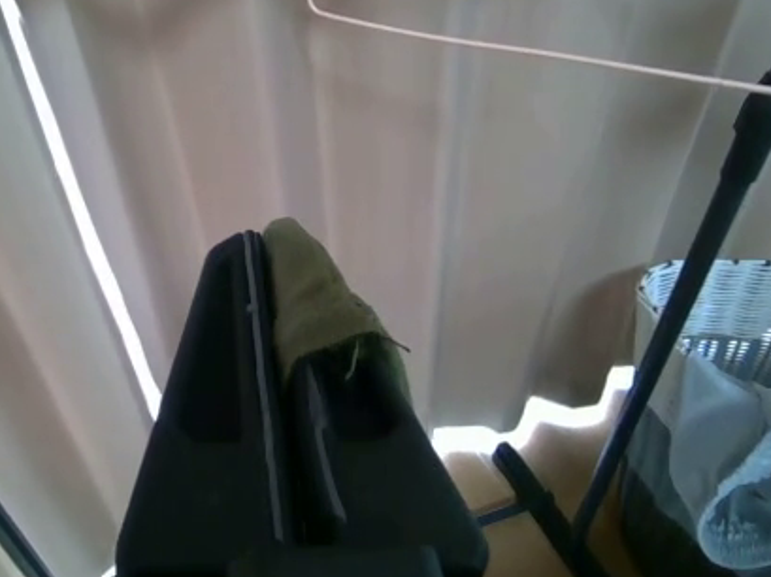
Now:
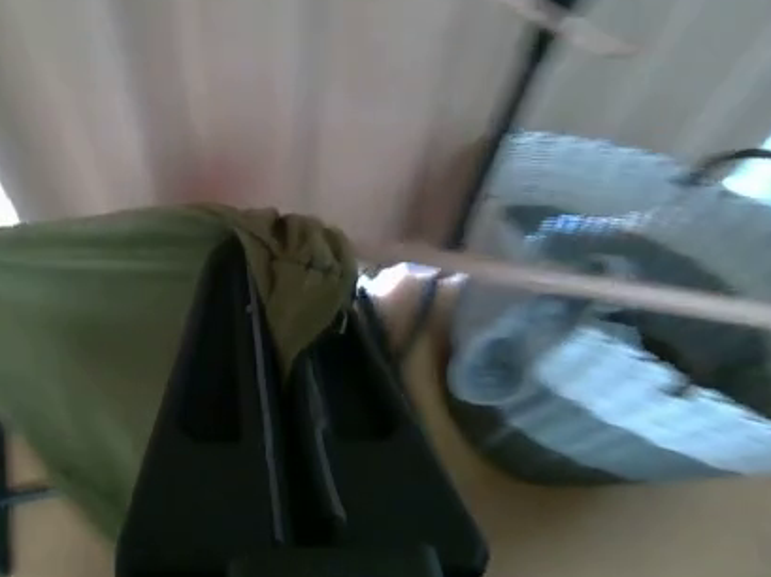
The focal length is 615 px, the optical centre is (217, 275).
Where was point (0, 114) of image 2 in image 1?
[172, 303]
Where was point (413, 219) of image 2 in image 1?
[546, 361]
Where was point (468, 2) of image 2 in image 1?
[605, 147]
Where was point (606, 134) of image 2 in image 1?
[733, 256]
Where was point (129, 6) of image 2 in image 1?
[305, 186]
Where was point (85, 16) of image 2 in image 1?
[269, 199]
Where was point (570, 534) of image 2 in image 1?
out of view
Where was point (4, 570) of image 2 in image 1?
out of view
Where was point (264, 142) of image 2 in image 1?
[417, 302]
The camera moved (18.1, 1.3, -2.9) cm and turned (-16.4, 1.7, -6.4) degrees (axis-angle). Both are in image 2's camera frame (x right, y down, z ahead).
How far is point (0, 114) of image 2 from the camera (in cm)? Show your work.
In image 1: (172, 303)
Lens distortion: small
Without the rotation = (172, 303) rotated by (16.4, -1.7, 6.4) degrees = (159, 118)
Disparity in x = 159 - 0 = 159 px
Pixels from centre = 159 - 217 = -58 px
Depth = (focal length × move right - pixels from centre × move ahead) / disparity = (615 × 18.1 - (-58) × (-2.9)) / 159 = (11131.5 - 168.2) / 159 = 10963.3 / 159 = 69.0 cm
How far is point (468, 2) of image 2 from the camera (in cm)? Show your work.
In image 1: (605, 147)
Lens distortion: small
Without the rotation = (605, 147) rotated by (16.4, -1.7, 6.4) degrees = (639, 0)
Disparity in x = 639 - 468 = 171 px
Pixels from centre = 639 - 217 = 422 px
Depth = (focal length × move right - pixels from centre × move ahead) / disparity = (615 × 18.1 - 422 × (-2.9)) / 171 = (11131.5 - (-1223.8)) / 171 = 12355.3 / 171 = 72.3 cm
